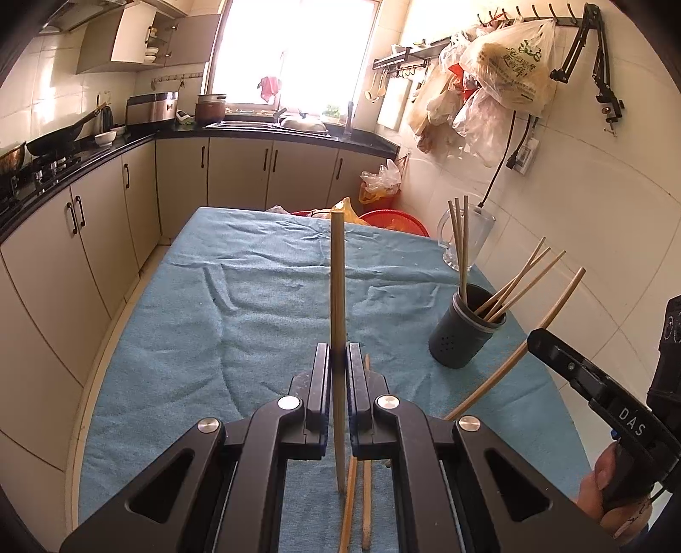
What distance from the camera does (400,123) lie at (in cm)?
133.2

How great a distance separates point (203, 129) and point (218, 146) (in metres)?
0.154

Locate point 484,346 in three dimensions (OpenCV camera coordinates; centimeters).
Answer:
(25.2, 10.8, 39.4)

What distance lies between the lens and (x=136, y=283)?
1182mm

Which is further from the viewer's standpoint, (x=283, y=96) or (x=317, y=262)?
(x=283, y=96)

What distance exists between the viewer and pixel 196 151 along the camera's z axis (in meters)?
1.175

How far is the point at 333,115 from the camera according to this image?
1663 mm

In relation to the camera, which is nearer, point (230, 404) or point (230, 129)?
point (230, 404)

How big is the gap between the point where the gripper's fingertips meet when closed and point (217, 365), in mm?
200

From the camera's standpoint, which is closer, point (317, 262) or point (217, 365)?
point (217, 365)

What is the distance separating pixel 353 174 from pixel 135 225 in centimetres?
127.8

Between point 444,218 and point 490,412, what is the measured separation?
0.430 metres

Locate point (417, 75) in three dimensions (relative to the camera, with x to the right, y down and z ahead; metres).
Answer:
(0.442, -1.169, 1.075)

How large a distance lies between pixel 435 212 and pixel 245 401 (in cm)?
100.9

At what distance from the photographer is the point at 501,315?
305mm

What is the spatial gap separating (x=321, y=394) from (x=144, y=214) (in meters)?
1.597

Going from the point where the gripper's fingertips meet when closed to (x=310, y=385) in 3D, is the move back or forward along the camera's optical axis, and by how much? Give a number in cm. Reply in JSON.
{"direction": "back", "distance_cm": 4.1}

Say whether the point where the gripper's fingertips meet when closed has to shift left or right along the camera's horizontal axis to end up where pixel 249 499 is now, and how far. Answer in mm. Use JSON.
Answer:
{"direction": "left", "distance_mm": 19}

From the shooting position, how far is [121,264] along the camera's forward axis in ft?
3.203

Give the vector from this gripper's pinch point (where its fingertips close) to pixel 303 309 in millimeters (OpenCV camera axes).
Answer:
(-50, 1, 240)

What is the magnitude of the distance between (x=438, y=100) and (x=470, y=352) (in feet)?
3.133

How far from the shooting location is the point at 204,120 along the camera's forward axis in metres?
1.322

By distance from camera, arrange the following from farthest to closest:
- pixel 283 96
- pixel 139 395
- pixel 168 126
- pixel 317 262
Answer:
pixel 283 96, pixel 168 126, pixel 317 262, pixel 139 395

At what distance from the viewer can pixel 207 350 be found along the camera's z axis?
27.5 centimetres

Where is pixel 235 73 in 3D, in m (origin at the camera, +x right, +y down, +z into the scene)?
(-0.762, -1.548, 1.353)

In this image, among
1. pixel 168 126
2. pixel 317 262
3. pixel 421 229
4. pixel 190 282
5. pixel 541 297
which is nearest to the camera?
pixel 190 282

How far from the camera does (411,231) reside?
1.005 meters
